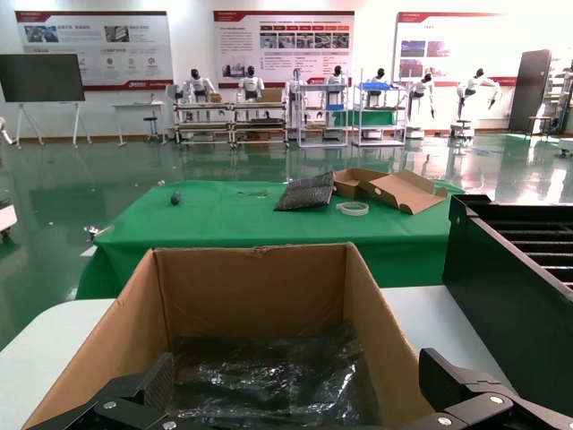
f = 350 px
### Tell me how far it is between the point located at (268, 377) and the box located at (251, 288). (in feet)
approx. 0.4ft

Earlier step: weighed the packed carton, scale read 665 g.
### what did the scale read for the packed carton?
665 g

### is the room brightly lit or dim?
brightly lit

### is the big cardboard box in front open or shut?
open at the top

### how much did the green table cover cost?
can't tell from a photo

